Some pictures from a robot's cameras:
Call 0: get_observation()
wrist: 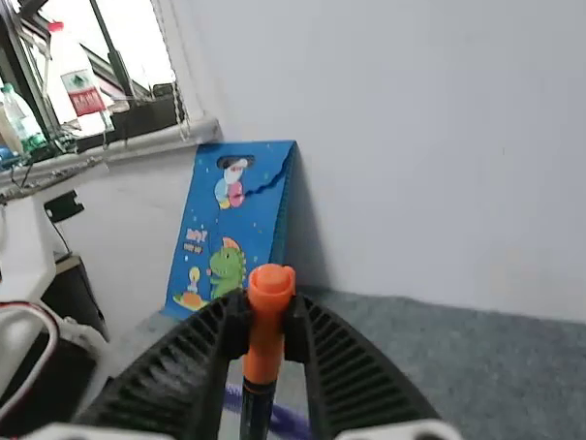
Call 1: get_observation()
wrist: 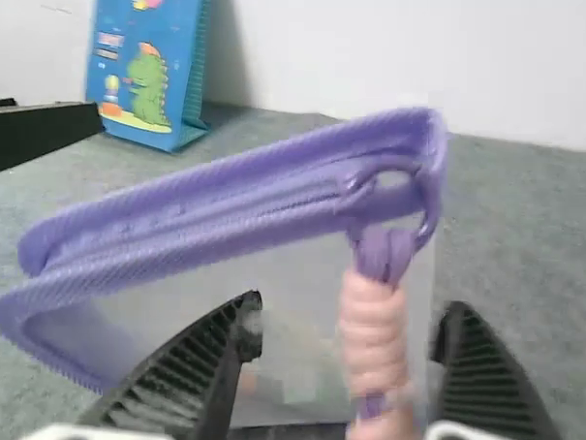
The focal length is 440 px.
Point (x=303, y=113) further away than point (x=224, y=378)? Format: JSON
{"estimate": true}
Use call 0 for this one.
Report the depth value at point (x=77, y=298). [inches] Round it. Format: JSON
{"estimate_in": 48}
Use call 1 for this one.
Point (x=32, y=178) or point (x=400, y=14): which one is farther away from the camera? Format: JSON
{"estimate": "point (x=32, y=178)"}
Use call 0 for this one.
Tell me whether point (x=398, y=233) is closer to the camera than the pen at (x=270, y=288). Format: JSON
{"estimate": false}
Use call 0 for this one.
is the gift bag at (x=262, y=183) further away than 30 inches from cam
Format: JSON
{"estimate": false}
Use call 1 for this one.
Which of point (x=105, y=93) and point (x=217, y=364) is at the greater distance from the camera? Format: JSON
{"estimate": "point (x=105, y=93)"}
